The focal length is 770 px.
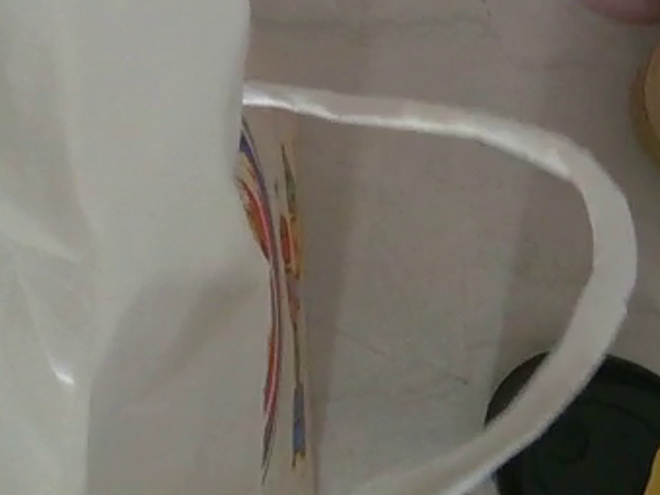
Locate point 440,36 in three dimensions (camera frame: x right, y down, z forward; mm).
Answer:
(59, -112, 403)

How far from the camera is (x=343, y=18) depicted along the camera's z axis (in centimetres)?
40.8

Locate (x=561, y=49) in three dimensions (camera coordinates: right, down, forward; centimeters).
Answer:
(12.0, -10.3, 39.7)

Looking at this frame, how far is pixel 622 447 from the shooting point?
31.8 cm

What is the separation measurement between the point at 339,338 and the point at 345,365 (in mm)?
14

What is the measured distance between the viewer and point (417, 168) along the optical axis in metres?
0.399

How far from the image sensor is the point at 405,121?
1.316 feet

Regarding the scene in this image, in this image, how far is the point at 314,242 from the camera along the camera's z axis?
0.401 m

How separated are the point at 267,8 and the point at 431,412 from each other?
23.0 cm

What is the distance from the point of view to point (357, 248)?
39.9cm

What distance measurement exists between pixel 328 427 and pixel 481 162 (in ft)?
0.512

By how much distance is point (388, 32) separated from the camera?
40.5cm

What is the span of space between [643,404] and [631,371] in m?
0.015

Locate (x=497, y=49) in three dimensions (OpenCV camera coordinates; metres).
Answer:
(0.087, -0.104, 0.399)

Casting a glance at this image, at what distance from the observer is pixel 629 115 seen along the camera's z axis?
1.284 ft

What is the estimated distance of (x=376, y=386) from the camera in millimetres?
393

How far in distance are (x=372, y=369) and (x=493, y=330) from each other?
6.3 cm
